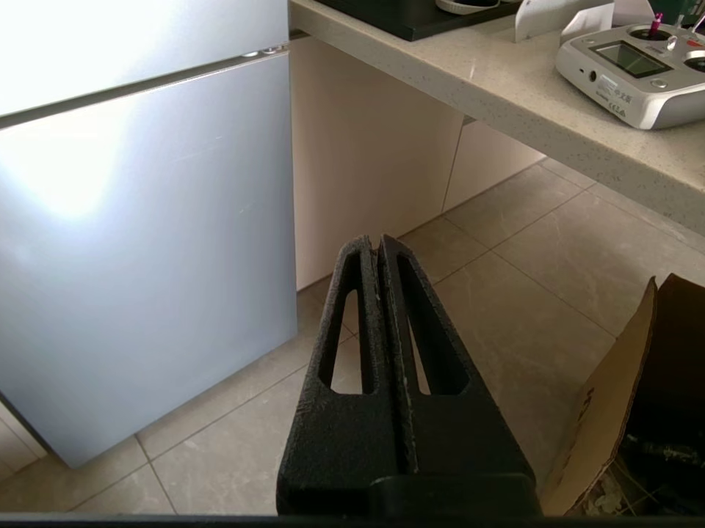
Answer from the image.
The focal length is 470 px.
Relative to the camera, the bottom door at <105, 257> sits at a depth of 76.0 centimeters.
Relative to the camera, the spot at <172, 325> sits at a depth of 95.4 centimeters.
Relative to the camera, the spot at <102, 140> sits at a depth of 65.2 centimeters.
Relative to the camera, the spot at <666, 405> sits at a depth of 124.4 centimeters.
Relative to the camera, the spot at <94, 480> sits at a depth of 103.1 centimeters.
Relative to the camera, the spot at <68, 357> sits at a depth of 82.6 centimeters.
